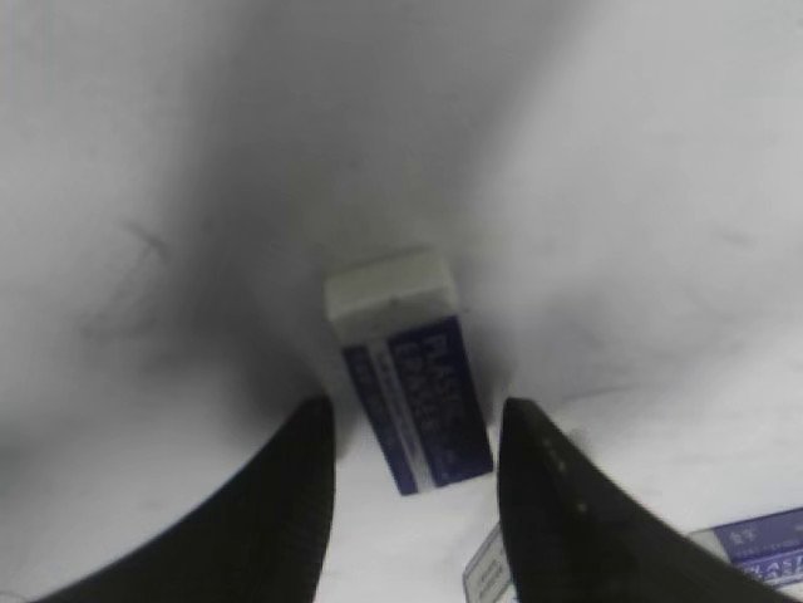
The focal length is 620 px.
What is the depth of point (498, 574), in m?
0.143
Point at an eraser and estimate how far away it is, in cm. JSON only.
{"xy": [392, 308], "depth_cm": 9.9}
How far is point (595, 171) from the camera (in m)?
0.099
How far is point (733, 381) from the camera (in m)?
0.135
